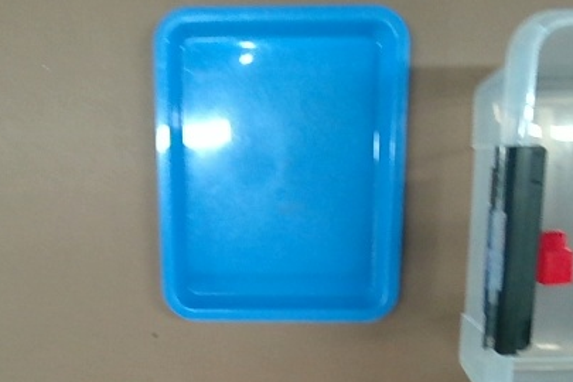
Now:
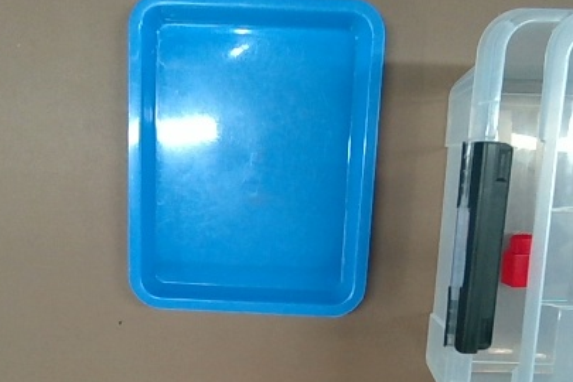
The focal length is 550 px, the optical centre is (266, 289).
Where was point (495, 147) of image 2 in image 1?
[530, 150]
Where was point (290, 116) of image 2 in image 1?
[316, 125]
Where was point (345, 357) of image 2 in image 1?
[379, 360]
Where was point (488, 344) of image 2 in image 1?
[527, 344]
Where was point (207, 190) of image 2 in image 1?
[236, 201]
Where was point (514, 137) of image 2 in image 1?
[547, 138]
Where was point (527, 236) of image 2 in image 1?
[557, 234]
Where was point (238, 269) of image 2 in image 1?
[270, 278]
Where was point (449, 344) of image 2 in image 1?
[488, 346]
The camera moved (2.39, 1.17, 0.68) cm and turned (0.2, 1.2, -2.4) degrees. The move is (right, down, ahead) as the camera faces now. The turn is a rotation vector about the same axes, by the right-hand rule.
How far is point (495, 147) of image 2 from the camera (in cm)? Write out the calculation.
Match in image 1: (530, 150)
Lens distortion: small
Corrected for the turn = (530, 150) rotated by (-0.2, -1.2, 2.4) degrees = (521, 164)
Parallax in x = 521 − 495 = 26 px
Pixels from centre = 521 − 266 = 255 px
Depth = (focal length × move right − pixels from centre × move ahead) / parallax = (550 × 2.39 − 255 × 0.68) / 26 = (1314.5 − 173.4) / 26 = 1141.1 / 26 = 43.9 cm
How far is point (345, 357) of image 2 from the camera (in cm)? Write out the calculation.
Match in image 1: (379, 360)
Lens distortion: small
Corrected for the turn = (379, 360) rotated by (-0.2, -1.2, 2.4) degrees = (364, 366)
Parallax in x = 364 − 345 = 19 px
Pixels from centre = 364 − 266 = 98 px
Depth = (focal length × move right − pixels from centre × move ahead) / parallax = (550 × 2.39 − 98 × 0.68) / 19 = (1314.5 − 66.64) / 19 = 1247.86 / 19 = 65.7 cm
